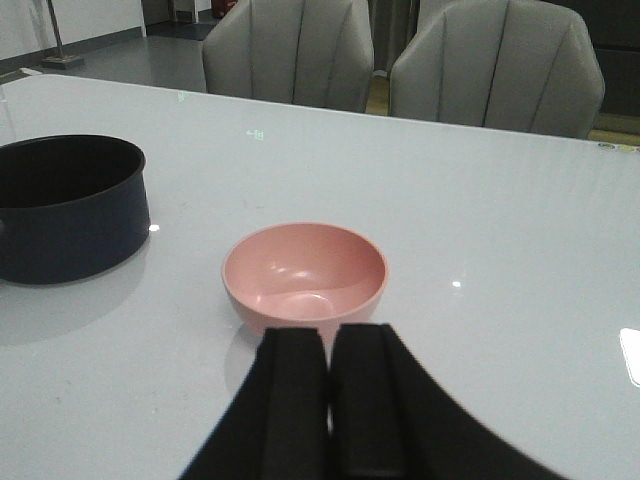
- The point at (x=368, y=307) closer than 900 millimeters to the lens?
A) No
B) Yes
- B
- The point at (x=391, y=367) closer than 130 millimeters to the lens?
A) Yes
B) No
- A
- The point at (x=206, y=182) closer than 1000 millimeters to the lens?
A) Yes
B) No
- A
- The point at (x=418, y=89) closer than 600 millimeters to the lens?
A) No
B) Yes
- A
